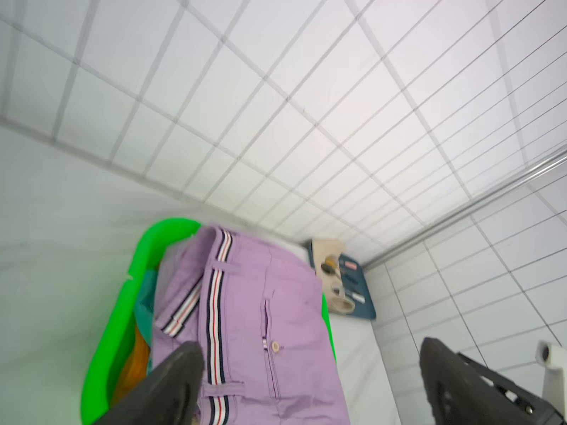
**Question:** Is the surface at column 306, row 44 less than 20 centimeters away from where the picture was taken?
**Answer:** no

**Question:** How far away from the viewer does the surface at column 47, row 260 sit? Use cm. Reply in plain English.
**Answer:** About 34.1 centimeters.

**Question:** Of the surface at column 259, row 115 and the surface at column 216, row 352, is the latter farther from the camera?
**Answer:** no

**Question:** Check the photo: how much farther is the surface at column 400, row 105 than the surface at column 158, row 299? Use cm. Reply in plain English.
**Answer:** Close to 14.6 centimeters.

